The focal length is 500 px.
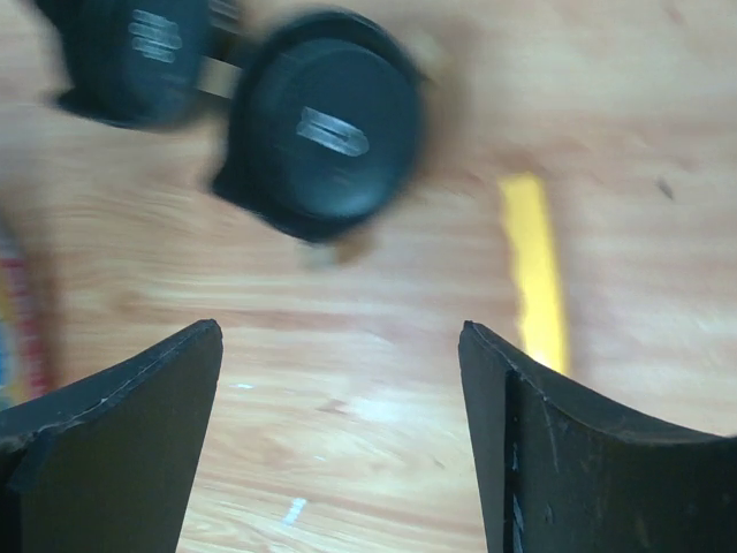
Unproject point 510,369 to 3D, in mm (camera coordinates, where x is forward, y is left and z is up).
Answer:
(101, -29, -19)

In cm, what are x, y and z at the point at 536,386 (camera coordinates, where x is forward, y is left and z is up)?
(9.1, -3.1, -2.0)

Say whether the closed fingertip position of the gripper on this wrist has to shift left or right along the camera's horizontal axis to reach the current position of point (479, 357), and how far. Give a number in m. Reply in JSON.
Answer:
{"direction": "right", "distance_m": 0.037}

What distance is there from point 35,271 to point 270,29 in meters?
0.324

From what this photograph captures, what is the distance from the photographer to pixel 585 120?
0.929 feet

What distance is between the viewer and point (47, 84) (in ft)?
1.314

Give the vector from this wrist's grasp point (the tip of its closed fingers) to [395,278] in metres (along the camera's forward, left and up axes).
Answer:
(0.183, -0.029, 0.016)

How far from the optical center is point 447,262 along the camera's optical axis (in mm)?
320

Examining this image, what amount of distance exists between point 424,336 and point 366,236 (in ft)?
0.254

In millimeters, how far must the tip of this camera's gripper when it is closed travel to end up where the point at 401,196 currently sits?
189

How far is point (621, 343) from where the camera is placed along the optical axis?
0.295 meters

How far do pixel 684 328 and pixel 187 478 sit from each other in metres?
0.277

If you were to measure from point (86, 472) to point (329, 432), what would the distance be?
30.1cm

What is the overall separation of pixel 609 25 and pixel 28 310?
49.8 cm

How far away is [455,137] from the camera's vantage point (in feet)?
1.005

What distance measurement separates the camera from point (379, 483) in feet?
1.177

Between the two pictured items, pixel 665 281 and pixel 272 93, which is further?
pixel 272 93

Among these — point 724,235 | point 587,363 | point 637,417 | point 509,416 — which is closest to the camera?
point 637,417

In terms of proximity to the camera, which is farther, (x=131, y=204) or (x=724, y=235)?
(x=131, y=204)

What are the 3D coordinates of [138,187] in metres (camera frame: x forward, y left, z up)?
(0.387, 0.183, 0.071)

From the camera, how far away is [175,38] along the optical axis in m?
0.327

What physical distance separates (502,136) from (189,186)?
0.230 m

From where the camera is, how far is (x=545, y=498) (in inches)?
3.12

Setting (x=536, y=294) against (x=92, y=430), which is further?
(x=536, y=294)

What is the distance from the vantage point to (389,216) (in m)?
0.327

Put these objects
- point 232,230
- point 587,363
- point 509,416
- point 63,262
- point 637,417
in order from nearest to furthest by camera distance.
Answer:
1. point 637,417
2. point 509,416
3. point 587,363
4. point 232,230
5. point 63,262

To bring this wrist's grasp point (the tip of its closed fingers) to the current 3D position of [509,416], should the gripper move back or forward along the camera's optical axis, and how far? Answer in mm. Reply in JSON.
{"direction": "back", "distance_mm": 53}
